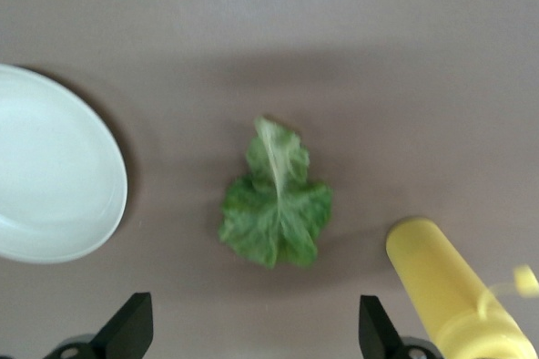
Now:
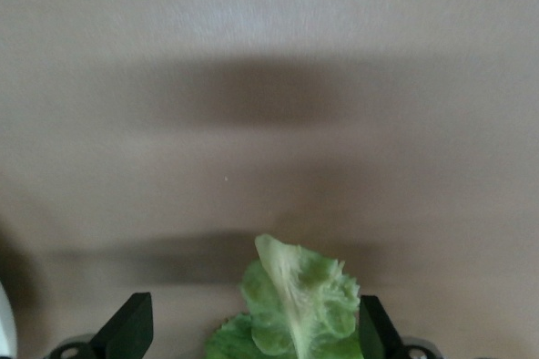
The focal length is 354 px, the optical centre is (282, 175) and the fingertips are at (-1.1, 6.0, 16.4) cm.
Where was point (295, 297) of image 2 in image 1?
[274, 152]
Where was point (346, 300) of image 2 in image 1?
[302, 160]
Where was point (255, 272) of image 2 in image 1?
[253, 144]
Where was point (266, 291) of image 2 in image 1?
[259, 152]
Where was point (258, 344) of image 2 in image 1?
[255, 187]
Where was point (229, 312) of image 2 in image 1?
[239, 173]
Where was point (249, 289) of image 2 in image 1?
[250, 154]
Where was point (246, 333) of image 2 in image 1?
[249, 184]
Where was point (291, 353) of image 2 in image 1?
[273, 190]
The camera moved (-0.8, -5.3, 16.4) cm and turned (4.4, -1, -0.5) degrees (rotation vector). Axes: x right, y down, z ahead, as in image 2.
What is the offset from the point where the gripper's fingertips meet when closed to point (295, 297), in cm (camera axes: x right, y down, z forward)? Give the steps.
Match in image 1: (274, 152)
Lens distortion: small
With the camera's turn undone = (274, 152) rotated by (-4.4, 1, 0.5) degrees = (280, 179)
Disparity in y = 179 - 297 = -118 px
Pixels from centre = 179 - 175 = 4 px
Depth = (focal length * move down - pixels from centre * move ahead) / disparity = (354 * (-5.3) - 4 * 16.4) / (-118) = (-1876.2 - 65.6) / (-118) = -1941.8 / (-118) = 16.5 cm
Right of the camera = (x - centre x) * depth / focal length = (295 - 282) * 16.5 / 354 = 0.6 cm
Down from the camera = (y - centre y) * depth / focal length = (297 - 175) * 16.5 / 354 = 5.7 cm
Offset = (right, down, depth) - fingertips = (0.6, 5.7, 16.5) - (-1.1, 6.0, 16.4) = (1.7, -0.3, 0.1) cm
Between the fingers? yes
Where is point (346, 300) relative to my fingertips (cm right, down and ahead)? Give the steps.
Match in image 1: (302, 160)
Lens distortion: small
With the camera's turn undone = (302, 160) rotated by (-4.4, 1, 0.5) degrees = (308, 187)
Disparity in y = 187 - 300 = -113 px
Pixels from centre = 187 - 175 = 12 px
Depth = (focal length * move down - pixels from centre * move ahead) / disparity = (354 * (-5.3) - 12 * 16.4) / (-113) = (-1876.2 - 196.8) / (-113) = -2073 / (-113) = 18.3 cm
Right of the camera = (x - centre x) * depth / focal length = (346 - 282) * 18.3 / 354 = 3.3 cm
Down from the camera = (y - centre y) * depth / focal length = (300 - 175) * 18.3 / 354 = 6.5 cm
Offset = (right, down, depth) - fingertips = (3.3, 6.5, 18.3) - (-1.1, 6.0, 16.4) = (4.4, 0.5, 1.9) cm
Between the fingers? no
